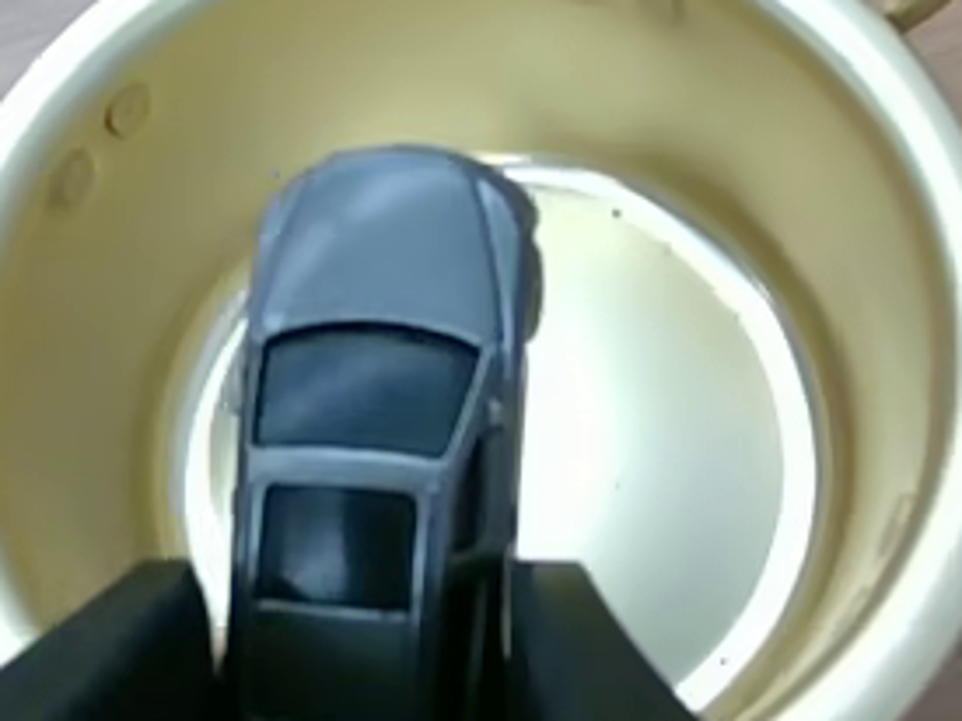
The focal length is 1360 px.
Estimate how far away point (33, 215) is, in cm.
21.9
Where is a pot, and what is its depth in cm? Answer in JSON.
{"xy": [921, 337], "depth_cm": 20.1}
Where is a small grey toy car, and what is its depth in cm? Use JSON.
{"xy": [376, 481], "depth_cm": 11.0}
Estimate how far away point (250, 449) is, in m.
0.112
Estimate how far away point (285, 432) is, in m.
0.112
